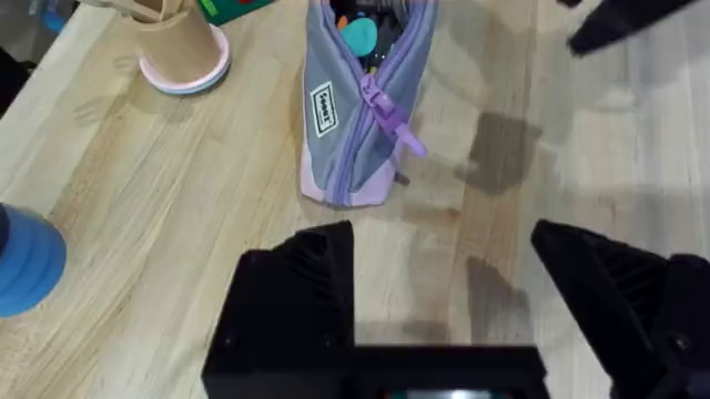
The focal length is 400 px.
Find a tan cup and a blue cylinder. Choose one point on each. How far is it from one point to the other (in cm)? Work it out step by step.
Tan cup: at (179, 39), depth ~ 31.7 cm
Blue cylinder: at (24, 263), depth ~ 27.0 cm
Gap in the image plane ~ 18.8 cm
Depth gap = 31.7 - 27.0 = 4.7 cm
Total distance = sqrt(gap in the image plane**2 + depth gap**2) = sqrt(18.8**2 + 4.7**2) = 19.4 cm
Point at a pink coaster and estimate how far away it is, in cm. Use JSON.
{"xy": [224, 49], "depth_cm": 36.8}
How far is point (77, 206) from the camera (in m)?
0.324
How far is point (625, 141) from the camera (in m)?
0.352
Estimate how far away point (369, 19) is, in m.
0.361
